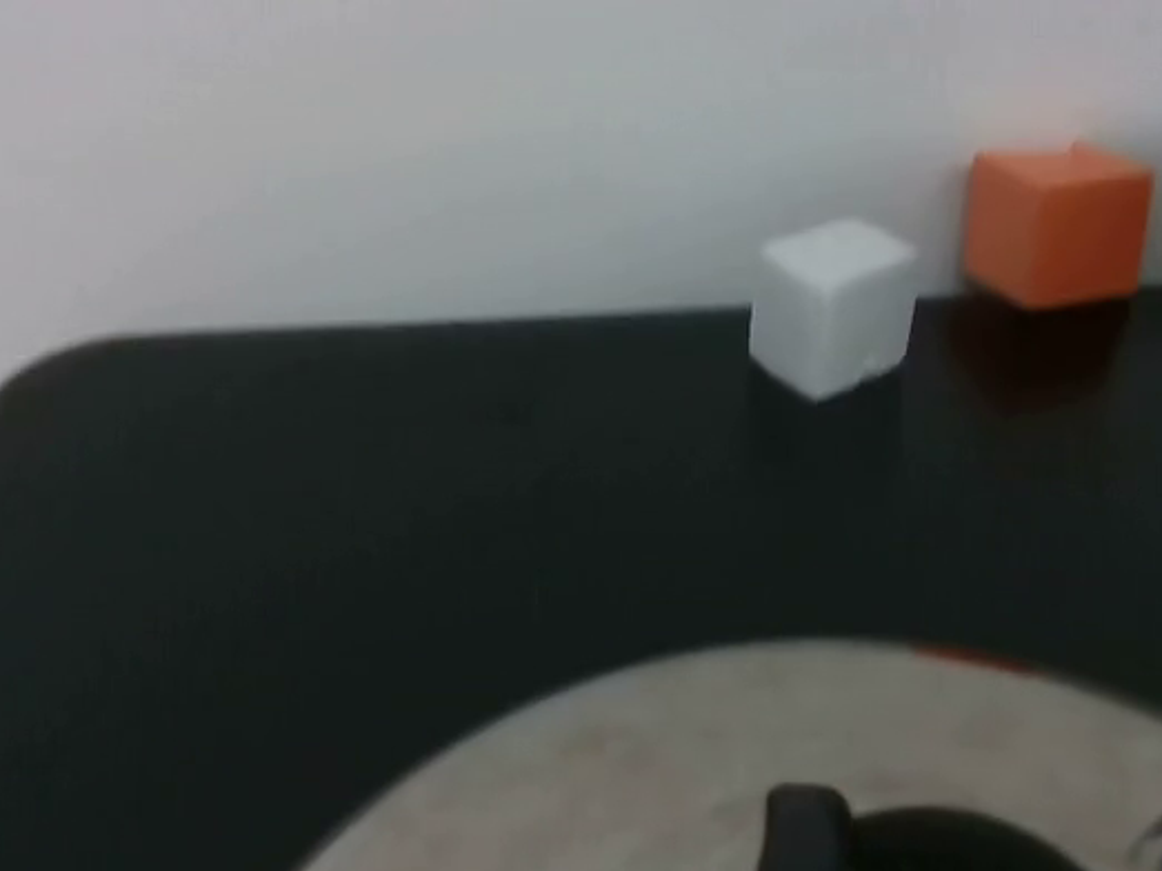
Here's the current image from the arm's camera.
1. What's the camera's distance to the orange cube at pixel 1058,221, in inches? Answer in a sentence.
The distance from the camera to the orange cube at pixel 1058,221 is 14.2 inches.
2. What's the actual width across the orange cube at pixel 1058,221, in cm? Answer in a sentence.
Measured across, the orange cube at pixel 1058,221 comes to 4.9 centimetres.
